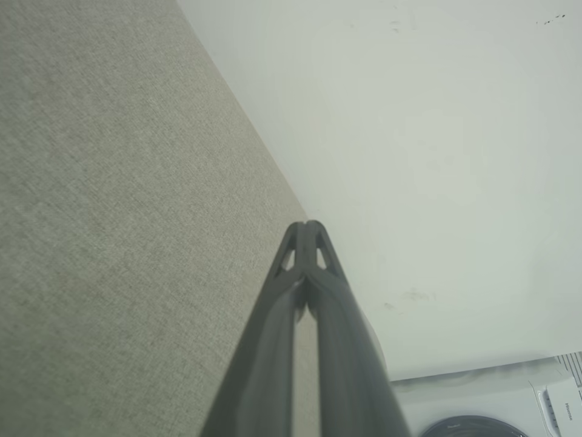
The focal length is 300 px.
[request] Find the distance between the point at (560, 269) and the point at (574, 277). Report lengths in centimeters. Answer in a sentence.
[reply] The point at (560, 269) and the point at (574, 277) sit about 6.1 cm from each other.
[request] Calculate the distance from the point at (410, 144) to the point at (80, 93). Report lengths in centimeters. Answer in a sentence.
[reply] The point at (410, 144) and the point at (80, 93) sit about 57.5 cm from each other.
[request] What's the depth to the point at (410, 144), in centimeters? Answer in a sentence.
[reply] The image puts the point at (410, 144) at a depth of 61.0 cm.
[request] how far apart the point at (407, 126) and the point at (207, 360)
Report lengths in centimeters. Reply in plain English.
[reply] Straight-line distance, the point at (407, 126) to the point at (207, 360): 55.8 cm.
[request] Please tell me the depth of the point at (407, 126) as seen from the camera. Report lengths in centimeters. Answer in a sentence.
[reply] By my estimate, the point at (407, 126) is 58.9 cm from the camera.
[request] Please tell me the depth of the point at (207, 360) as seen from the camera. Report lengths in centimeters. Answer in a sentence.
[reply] The estimated depth of the point at (207, 360) from the camera is 21.4 cm.
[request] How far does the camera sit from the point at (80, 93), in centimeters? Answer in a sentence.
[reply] In camera coordinates, the point at (80, 93) has a depth of 18.8 cm.
